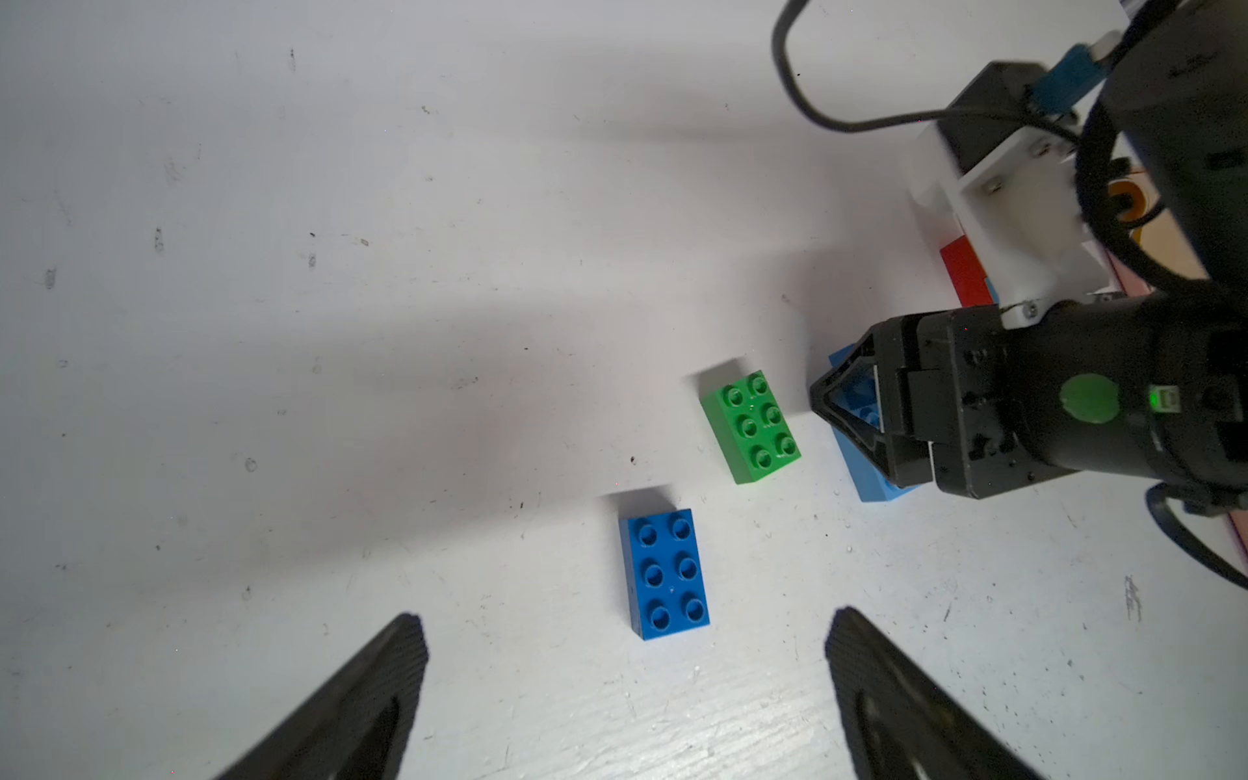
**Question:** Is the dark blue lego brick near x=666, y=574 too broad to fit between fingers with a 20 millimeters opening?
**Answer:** yep

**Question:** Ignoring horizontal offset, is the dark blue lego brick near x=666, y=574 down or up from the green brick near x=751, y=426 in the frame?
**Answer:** down

